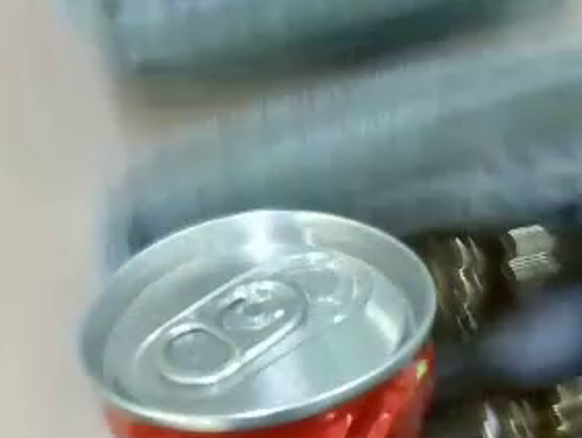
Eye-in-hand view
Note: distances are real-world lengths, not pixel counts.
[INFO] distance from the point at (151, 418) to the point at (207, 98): 26 cm.
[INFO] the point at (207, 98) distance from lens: 35 cm.
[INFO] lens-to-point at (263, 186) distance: 28 cm.
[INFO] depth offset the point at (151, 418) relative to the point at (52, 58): -26 cm.
